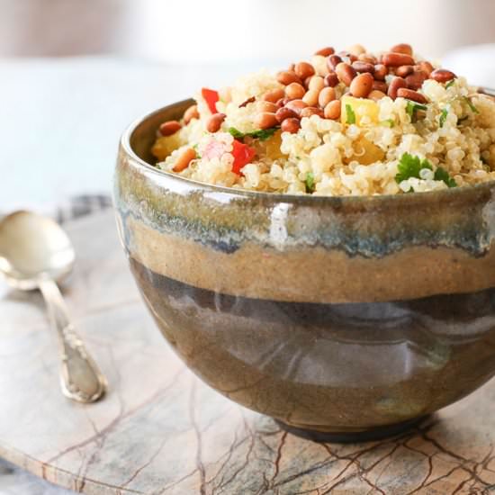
Need depth of the spoon handle located at (72, 351) from the camera. Report lengths in millimetres. Leave out the unit. 547
What is the depth value of the yellow bell pepper piece located at (359, 110) (millimetres)? Leave out the unit. 454
Give me the depth of the bowl foot located at (353, 434). Report lengths in millimetres. Leave out the unit. 485
